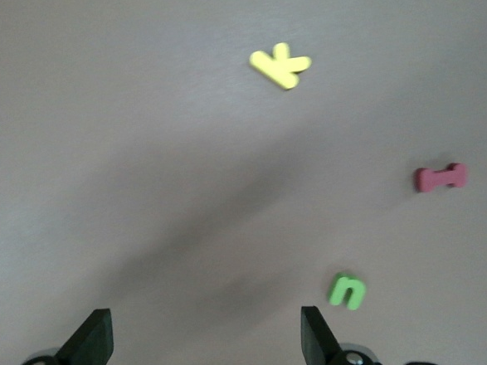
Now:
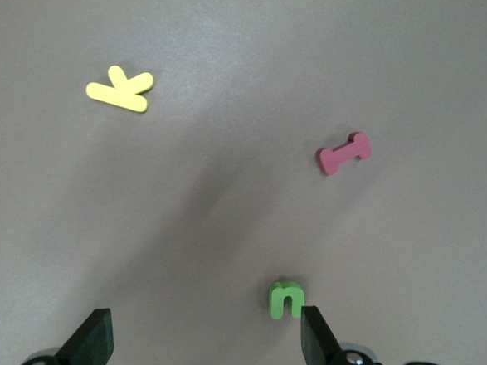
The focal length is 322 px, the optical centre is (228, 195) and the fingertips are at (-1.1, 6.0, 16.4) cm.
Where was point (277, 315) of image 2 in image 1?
[335, 302]
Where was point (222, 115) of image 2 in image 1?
[347, 112]
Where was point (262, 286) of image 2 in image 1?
[328, 274]
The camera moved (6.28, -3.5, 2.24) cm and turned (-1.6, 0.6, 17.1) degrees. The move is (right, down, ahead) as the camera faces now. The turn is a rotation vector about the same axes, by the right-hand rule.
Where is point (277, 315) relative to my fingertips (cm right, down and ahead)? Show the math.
In image 1: (335, 302)
Lens distortion: small
Without the rotation = (335, 302) rotated by (1.6, -0.6, -17.1) degrees = (356, 257)
Disparity in x = 356 - 277 = 79 px
Pixels from centre = 356 - 228 = 128 px
Depth = (focal length · move right - pixels from centre · move ahead) / disparity = (322 · 6.28 - 128 · 2.24) / 79 = (2022.16 - 286.72) / 79 = 1735.44 / 79 = 22.0 cm
Right of the camera = (x - centre x) · depth / focal length = (277 - 228) · 22.0 / 322 = 3.3 cm
Down from the camera = (y - centre y) · depth / focal length = (315 - 195) · 22.0 / 322 = 8.2 cm
From the fingertips = (right, down, depth) - fingertips = (3.3, 8.2, 22.0) - (-1.1, 6.0, 16.4) = (4.4, 2.2, 5.6) cm
If I closed now, would that point be between the fingertips? no
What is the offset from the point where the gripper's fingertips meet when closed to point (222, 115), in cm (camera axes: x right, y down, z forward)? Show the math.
In image 1: (347, 112)
Lens distortion: small
Without the rotation = (347, 112) rotated by (1.6, -0.6, -17.1) degrees = (313, 72)
Disparity in x = 313 - 222 = 91 px
Pixels from centre = 313 - 228 = 85 px
Depth = (focal length · move right - pixels from centre · move ahead) / disparity = (322 · 6.28 - 85 · 2.24) / 91 = (2022.16 - 190.4) / 91 = 1831.76 / 91 = 20.1 cm
Right of the camera = (x - centre x) · depth / focal length = (222 - 228) · 20.1 / 322 = -0.4 cm
Down from the camera = (y - centre y) · depth / focal length = (115 - 195) · 20.1 / 322 = -5.0 cm
From the fingertips = (right, down, depth) - fingertips = (-0.4, -5.0, 20.1) - (-1.1, 6.0, 16.4) = (0.7, -11.0, 3.7) cm
If I closed now, would that point be between the fingertips? no
